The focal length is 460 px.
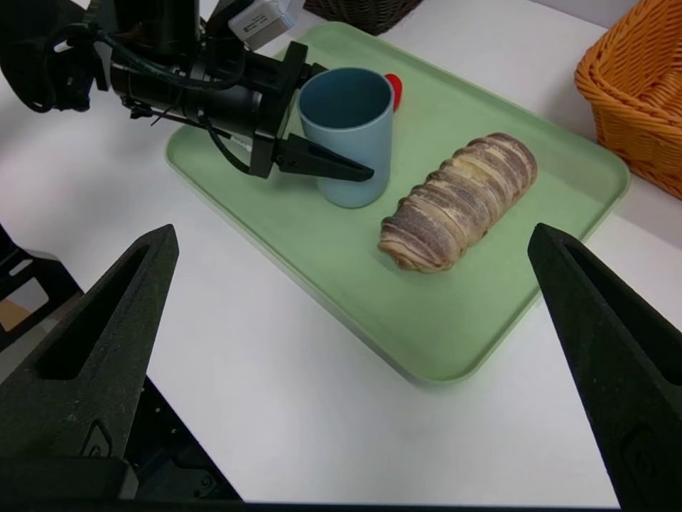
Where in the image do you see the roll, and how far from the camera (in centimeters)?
[458, 202], 36.7 centimeters

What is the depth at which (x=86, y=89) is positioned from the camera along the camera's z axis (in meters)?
0.352

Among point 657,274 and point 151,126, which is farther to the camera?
point 151,126

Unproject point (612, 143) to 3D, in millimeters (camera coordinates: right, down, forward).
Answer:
(230, -96, 404)

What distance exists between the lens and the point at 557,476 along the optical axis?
309mm

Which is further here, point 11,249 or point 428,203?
point 11,249

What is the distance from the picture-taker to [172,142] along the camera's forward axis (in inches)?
19.07

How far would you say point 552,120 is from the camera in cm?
45.4

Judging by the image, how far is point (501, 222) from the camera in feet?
1.323

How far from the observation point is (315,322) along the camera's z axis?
377mm

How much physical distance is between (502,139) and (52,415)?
1.303ft

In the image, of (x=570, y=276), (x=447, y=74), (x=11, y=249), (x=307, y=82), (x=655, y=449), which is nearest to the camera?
(x=655, y=449)

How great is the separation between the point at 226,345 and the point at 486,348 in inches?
8.02

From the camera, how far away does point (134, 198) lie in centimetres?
46.3

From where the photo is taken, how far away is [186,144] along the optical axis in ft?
1.599

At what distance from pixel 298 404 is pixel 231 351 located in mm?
71

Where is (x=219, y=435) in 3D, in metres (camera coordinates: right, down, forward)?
(-0.092, 0.135, 0.340)

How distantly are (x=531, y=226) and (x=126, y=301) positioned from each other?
0.371 meters
